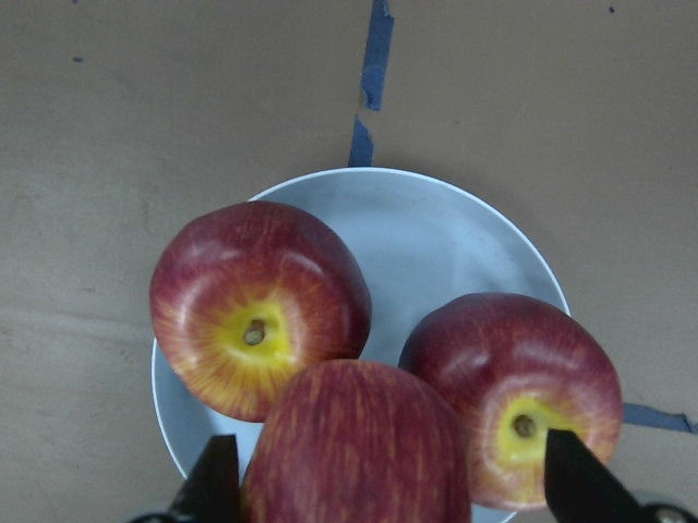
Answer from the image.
Input: How far am I from the plate near (428, 244), measured at the fingertips?
a) 8 inches b) 17 inches c) 4 inches d) 2 inches
Output: c
Input: Starting from the current fingertip position, how should the arm move in the gripper frame to reach the apple near (260, 296)?
a) right by 2 inches, up by 2 inches and forward by 0 inches b) right by 2 inches, down by 2 inches and forward by 0 inches c) left by 2 inches, up by 2 inches and forward by 0 inches d) left by 2 inches, down by 2 inches and forward by 0 inches
Output: c
